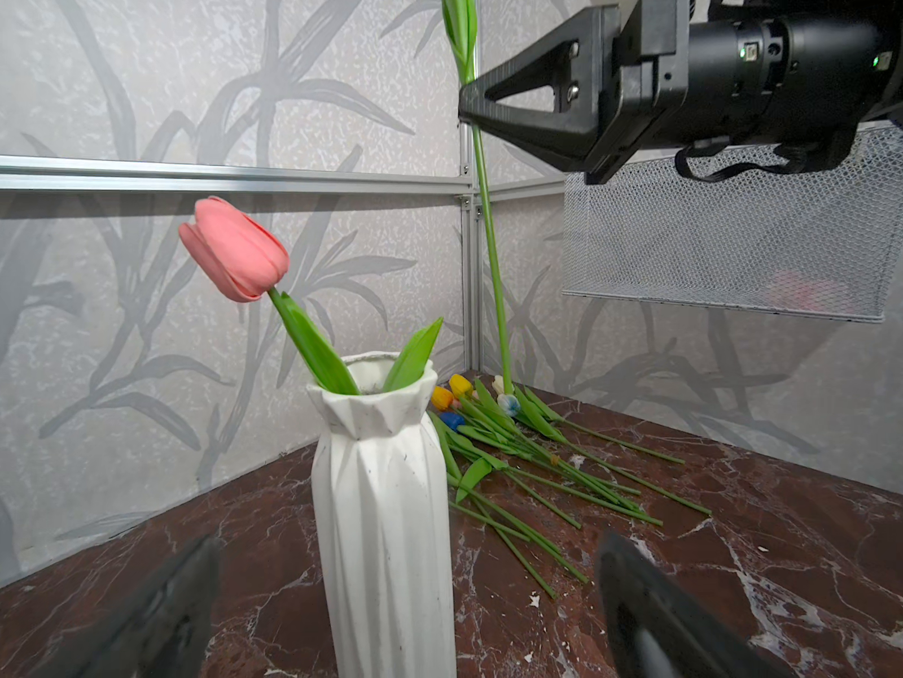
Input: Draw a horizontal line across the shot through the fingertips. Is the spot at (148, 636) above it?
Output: No.
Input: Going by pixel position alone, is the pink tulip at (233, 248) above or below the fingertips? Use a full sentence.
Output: In the photo, the pink tulip at (233, 248) is above the fingertips.
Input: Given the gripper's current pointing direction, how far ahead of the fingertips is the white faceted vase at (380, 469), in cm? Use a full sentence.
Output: In the gripper's forward direction, the gap from the tips to the white faceted vase measures 8.3 cm.
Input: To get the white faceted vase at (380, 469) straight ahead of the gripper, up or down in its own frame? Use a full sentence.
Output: In gripper coordinates, the vertical direction toward the white faceted vase at (380, 469) is down.
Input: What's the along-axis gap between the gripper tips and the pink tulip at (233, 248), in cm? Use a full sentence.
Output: For the fingertips to be even with the pink tulip at (233, 248), the arm must advance 10.5 cm.
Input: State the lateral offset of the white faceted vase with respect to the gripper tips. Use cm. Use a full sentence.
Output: The horizontal offset in the image from the tool tip to the white faceted vase is 1.1 cm left.
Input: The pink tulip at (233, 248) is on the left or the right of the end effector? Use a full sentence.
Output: With the gripper as reference, the pink tulip at (233, 248) sits to the left.
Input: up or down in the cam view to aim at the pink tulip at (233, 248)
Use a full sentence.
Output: In the wrist camera frame, the gripper points at the pink tulip at (233, 248) by going up.
